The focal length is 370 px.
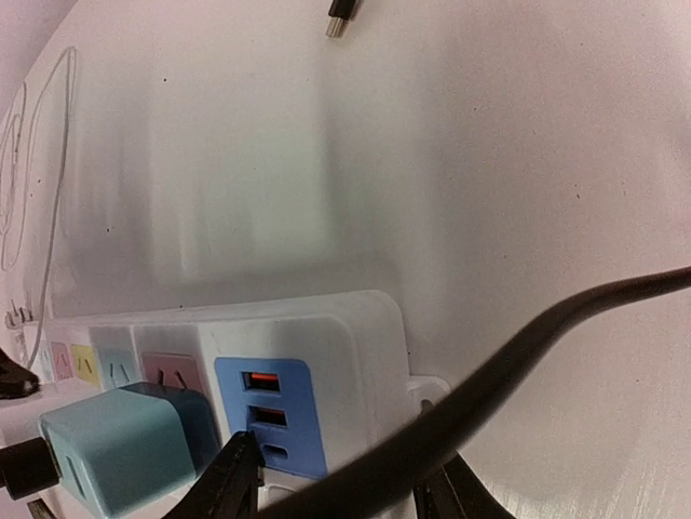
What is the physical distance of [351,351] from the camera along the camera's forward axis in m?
0.078

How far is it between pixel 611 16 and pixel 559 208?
0.192 ft

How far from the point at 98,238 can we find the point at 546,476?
243 millimetres

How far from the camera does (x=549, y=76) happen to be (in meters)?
0.078

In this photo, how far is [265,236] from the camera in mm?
126

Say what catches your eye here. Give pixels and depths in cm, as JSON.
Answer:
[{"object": "blue USB panel", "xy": [271, 415], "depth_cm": 8.9}]

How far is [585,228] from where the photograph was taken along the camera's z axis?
0.255ft

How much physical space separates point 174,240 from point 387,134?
0.102m

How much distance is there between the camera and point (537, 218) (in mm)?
84

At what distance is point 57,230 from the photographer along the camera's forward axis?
0.233 meters

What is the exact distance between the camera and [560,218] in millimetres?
81

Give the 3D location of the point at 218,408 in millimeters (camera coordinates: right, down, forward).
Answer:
(-34, 43, 98)

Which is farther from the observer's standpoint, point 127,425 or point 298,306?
point 298,306

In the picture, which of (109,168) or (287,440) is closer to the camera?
(287,440)

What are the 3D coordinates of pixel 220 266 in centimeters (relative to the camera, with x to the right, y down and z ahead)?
(-4.5, 0.2, 13.7)

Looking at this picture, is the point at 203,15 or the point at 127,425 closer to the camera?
the point at 127,425

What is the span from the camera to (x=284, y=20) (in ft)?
0.388

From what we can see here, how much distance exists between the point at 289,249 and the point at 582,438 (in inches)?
4.19
